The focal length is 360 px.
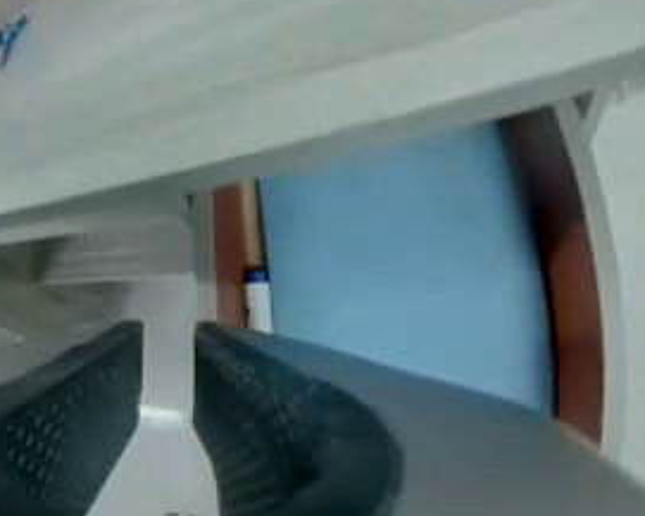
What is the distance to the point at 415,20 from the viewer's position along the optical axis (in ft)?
0.32

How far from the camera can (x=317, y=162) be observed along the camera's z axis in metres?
0.10

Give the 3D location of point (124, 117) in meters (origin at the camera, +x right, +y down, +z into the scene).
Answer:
(-0.070, -0.049, 0.109)

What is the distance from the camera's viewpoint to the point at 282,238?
0.714 ft

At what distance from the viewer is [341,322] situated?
211 millimetres

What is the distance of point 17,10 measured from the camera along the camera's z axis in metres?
0.30

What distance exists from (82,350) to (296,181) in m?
0.16

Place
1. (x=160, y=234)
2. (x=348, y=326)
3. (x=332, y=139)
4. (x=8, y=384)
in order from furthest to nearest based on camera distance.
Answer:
(x=160, y=234) > (x=348, y=326) > (x=332, y=139) > (x=8, y=384)

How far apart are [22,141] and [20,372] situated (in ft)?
0.42

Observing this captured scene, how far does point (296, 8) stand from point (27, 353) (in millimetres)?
139

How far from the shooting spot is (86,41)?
0.501 ft

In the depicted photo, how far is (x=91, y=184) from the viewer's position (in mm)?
99

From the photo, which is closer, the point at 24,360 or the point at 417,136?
the point at 24,360

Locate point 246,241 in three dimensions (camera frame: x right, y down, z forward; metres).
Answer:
(-0.044, -0.009, 0.215)

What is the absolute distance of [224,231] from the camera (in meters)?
0.19

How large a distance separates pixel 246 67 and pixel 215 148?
3.4 cm

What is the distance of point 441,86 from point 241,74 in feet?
0.20

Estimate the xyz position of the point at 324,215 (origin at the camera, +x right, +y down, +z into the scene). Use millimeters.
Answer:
(2, -24, 215)

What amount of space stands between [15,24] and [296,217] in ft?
1.22

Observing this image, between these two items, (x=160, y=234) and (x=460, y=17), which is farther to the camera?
(x=160, y=234)

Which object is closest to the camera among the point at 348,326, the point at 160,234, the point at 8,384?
the point at 8,384

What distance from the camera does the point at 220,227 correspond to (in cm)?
18.8

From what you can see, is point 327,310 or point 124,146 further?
point 327,310
